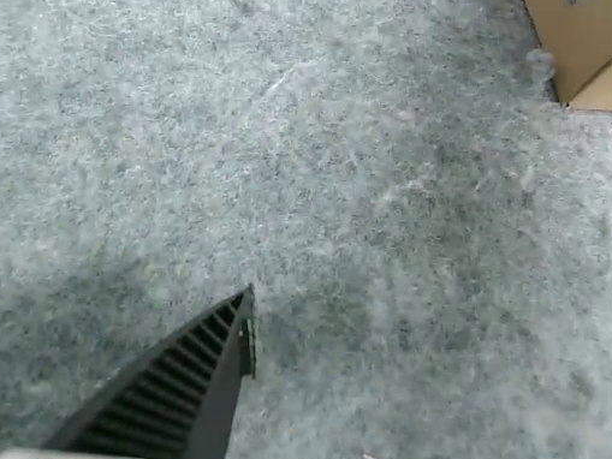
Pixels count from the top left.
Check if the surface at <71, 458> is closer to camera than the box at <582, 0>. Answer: yes
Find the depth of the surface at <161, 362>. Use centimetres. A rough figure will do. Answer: 10
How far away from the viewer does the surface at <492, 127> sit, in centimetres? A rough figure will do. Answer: 22
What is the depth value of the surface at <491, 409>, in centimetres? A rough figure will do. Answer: 17
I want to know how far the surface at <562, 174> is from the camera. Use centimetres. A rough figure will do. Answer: 22
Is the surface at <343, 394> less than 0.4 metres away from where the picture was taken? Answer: yes
